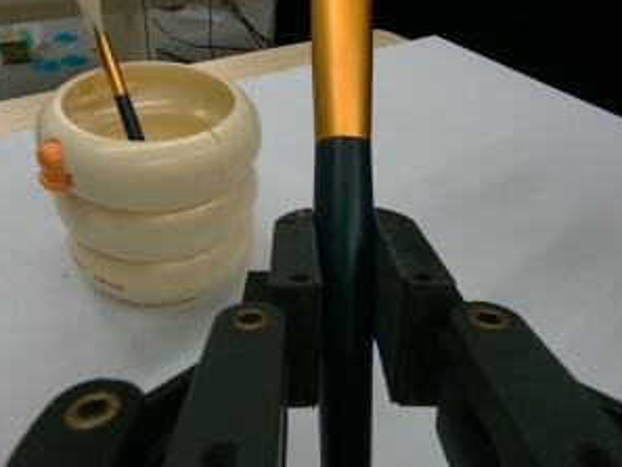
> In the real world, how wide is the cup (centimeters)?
~9.7 centimeters
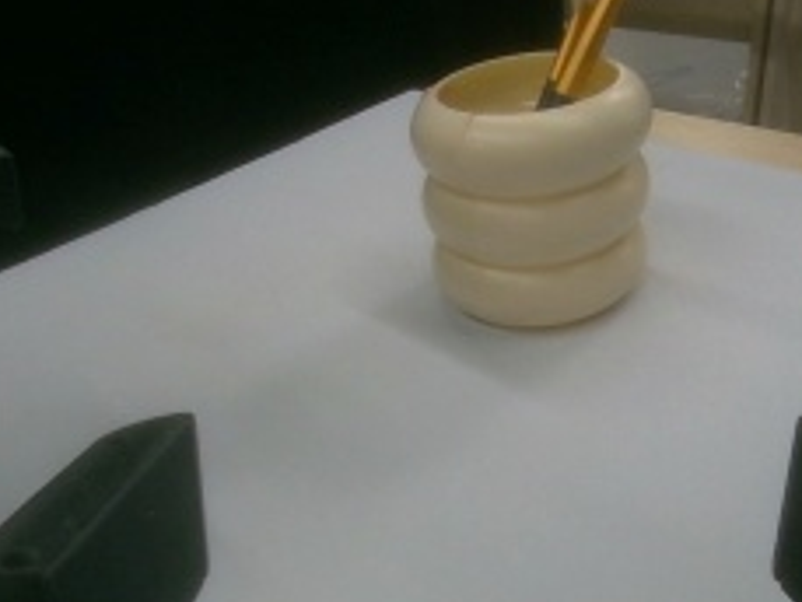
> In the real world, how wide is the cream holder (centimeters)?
~9.6 centimeters
